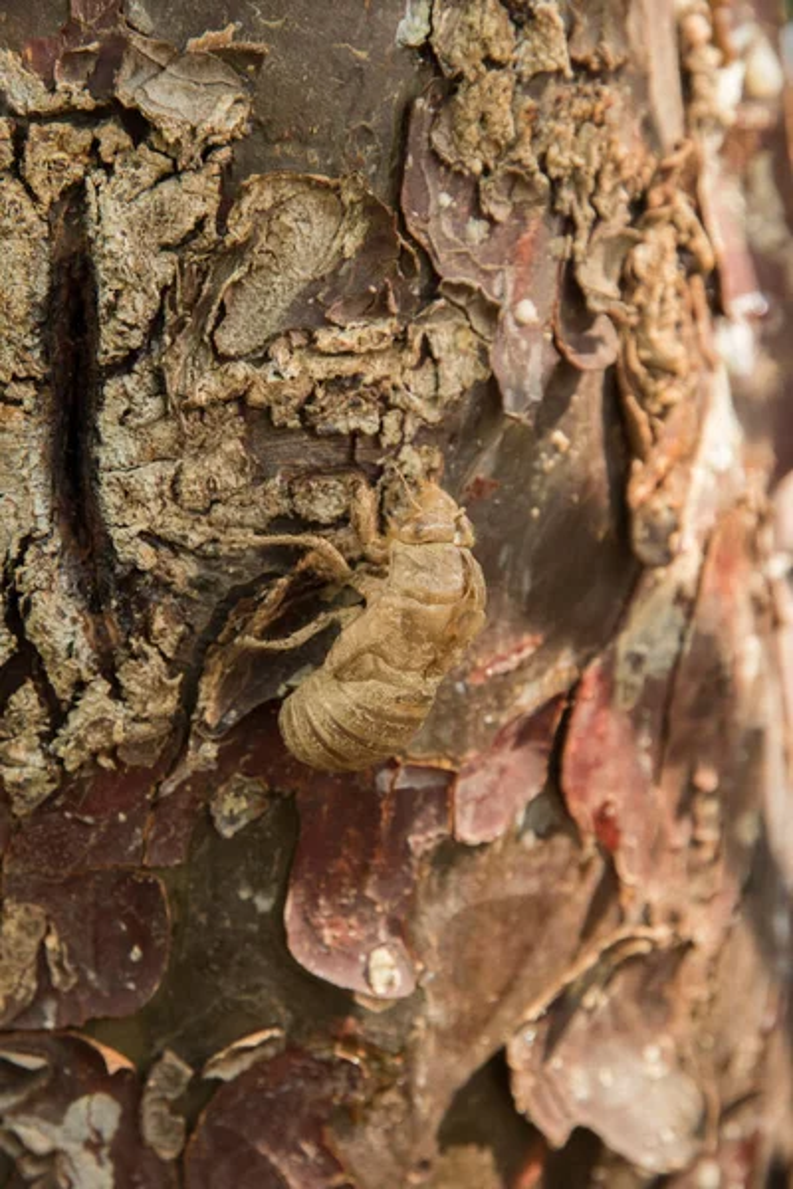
Input: the dried bark piece at (613, 1069) how wide
Measure in inches. Number only.
Output: 0.7
Input: how wide the reddish bark patch at (361, 876) is? Measure in inches. Number only.
Output: 0.4
Input: Please, the length of the reddish bark patch at (361, 876)? Measure in inches. Number only.
Output: 0.8
